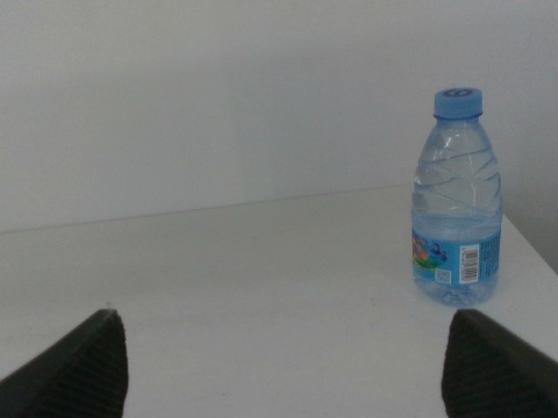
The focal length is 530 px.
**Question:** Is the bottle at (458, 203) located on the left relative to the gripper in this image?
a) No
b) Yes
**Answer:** a)

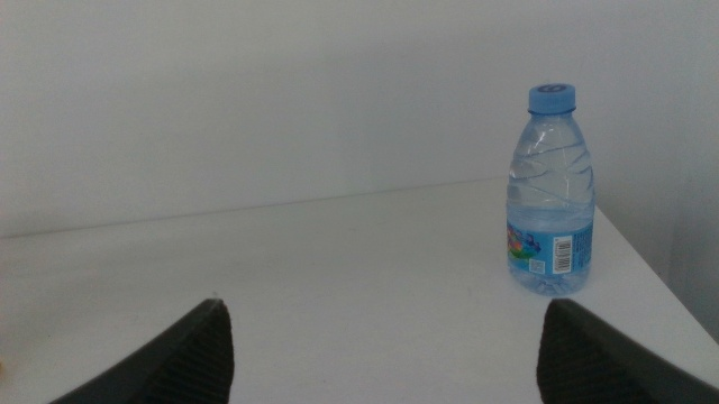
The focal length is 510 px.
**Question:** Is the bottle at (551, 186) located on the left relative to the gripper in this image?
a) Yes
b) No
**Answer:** b)

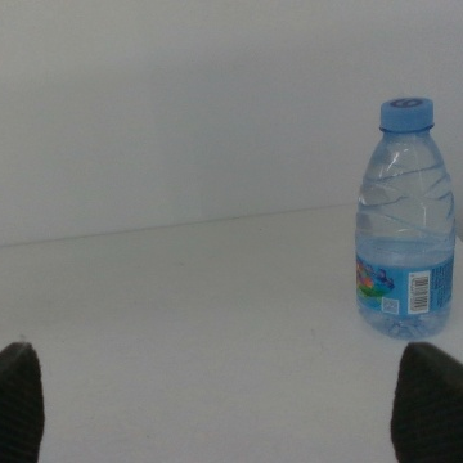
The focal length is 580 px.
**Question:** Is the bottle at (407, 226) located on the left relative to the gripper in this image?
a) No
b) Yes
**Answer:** a)

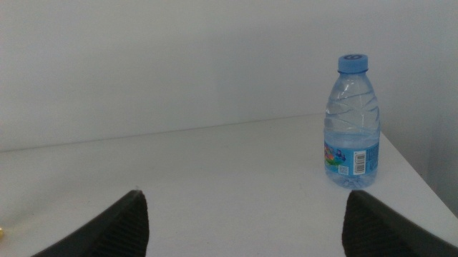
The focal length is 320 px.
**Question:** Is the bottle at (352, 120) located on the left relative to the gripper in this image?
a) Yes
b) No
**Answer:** b)

